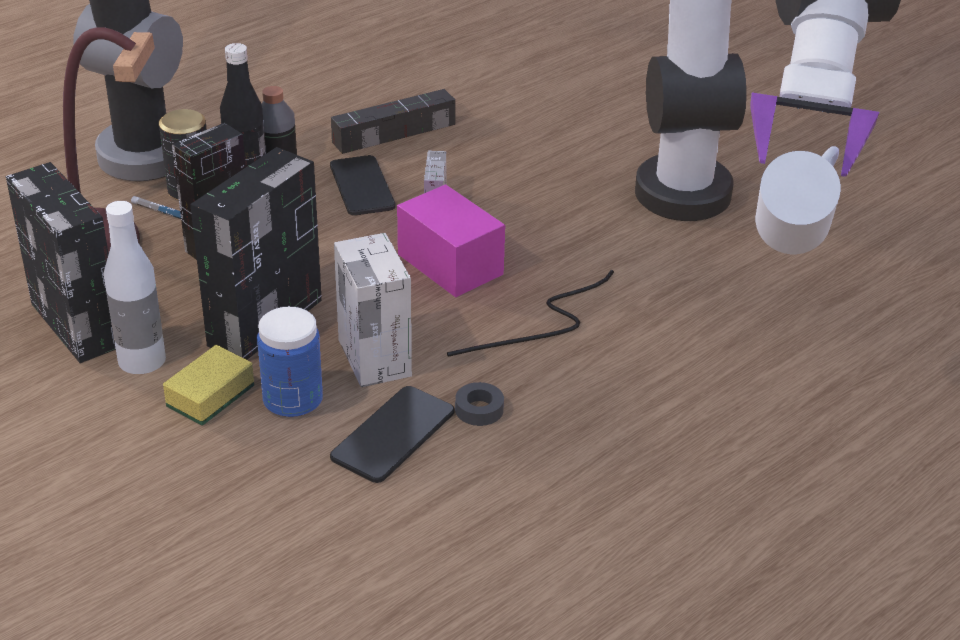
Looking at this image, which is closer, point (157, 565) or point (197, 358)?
point (157, 565)

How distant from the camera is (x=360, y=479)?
176.7cm

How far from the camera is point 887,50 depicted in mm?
2635

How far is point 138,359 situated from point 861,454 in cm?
89.5

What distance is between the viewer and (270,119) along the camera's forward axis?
2213 mm

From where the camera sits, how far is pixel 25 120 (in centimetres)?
239.2

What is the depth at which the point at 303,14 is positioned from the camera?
2700 millimetres

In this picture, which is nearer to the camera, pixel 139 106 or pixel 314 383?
pixel 314 383

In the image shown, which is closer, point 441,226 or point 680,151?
point 441,226

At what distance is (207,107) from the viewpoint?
95.87 inches

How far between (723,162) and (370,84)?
1.968ft

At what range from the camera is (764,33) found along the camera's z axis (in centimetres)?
267.7

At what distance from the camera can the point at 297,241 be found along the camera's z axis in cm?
193.4

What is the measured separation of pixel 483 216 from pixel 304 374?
0.385 metres

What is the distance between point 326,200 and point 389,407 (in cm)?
48.2

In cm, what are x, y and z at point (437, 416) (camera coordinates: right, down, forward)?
(-5.2, 11.7, 184.4)

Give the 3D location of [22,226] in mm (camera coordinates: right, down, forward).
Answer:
(-577, -118, 1912)
